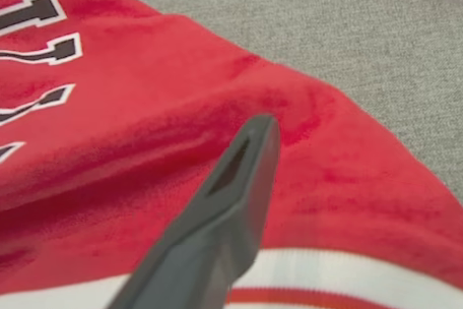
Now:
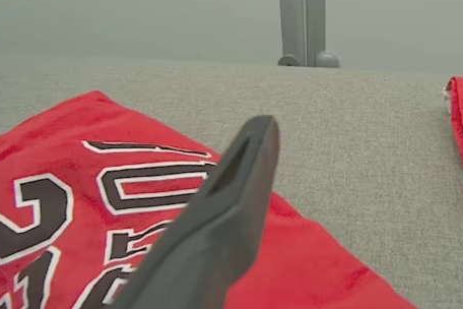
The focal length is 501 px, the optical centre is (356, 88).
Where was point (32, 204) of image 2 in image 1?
out of view
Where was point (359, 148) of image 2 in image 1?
out of view
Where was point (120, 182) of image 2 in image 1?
out of view
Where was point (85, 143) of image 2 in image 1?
out of view
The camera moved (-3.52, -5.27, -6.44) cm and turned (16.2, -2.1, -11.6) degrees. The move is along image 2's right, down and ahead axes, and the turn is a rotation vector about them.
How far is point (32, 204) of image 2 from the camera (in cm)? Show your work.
In image 1: out of view, so can't triangulate
Depth by eye ~ 23.6 cm
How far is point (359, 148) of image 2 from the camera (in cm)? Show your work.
In image 1: out of view, so can't triangulate
Depth by eye ~ 34.4 cm
